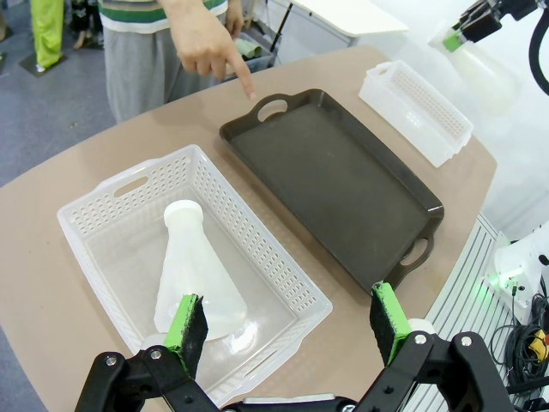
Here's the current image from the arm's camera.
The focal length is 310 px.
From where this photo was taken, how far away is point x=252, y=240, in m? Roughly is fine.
About 0.41 metres.
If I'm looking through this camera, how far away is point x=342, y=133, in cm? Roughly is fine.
Looks like 62 centimetres.
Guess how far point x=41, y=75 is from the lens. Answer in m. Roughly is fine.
The depth is 1.55 metres.
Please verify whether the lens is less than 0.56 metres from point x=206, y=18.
yes
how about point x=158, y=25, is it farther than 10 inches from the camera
yes
